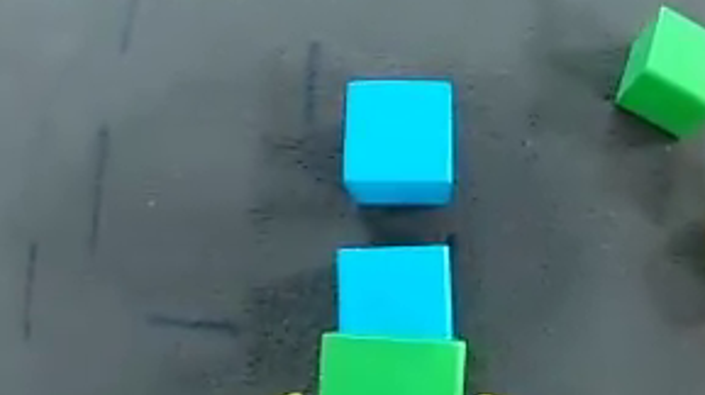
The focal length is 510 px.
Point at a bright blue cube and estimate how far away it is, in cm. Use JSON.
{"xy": [396, 118], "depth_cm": 14.2}
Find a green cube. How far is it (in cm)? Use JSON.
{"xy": [391, 393], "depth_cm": 9.6}
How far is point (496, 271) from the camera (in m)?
0.162
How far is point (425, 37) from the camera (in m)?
0.180
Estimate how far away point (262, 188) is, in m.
0.171
